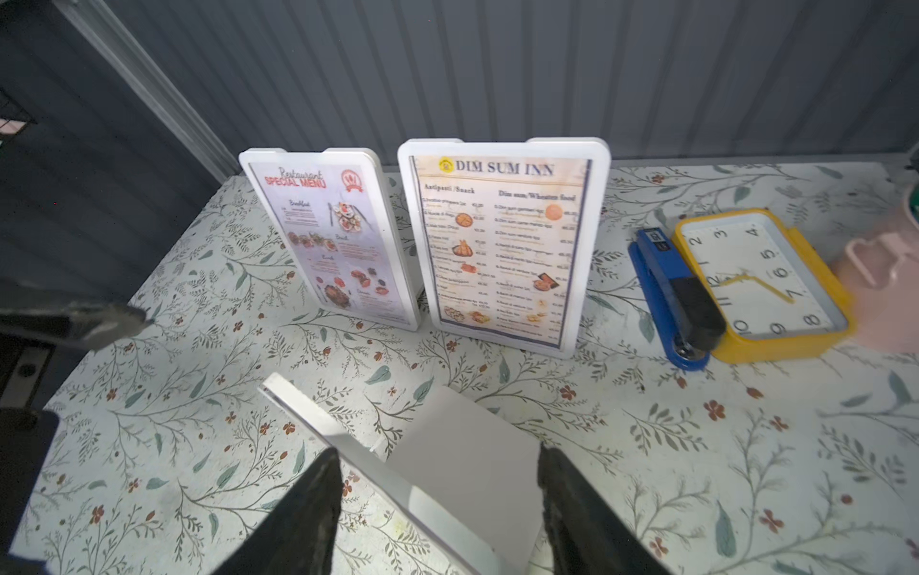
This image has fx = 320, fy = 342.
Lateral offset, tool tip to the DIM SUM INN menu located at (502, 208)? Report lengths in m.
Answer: 0.047 m to the right.
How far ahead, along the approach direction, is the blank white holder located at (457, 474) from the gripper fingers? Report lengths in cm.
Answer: 14.8 cm.
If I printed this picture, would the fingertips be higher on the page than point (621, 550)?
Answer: Yes.
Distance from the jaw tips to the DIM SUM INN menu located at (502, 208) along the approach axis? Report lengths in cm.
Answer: 21.3 cm.
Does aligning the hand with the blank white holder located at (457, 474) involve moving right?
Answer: Yes.
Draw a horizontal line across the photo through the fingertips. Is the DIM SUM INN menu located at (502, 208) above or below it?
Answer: Above.
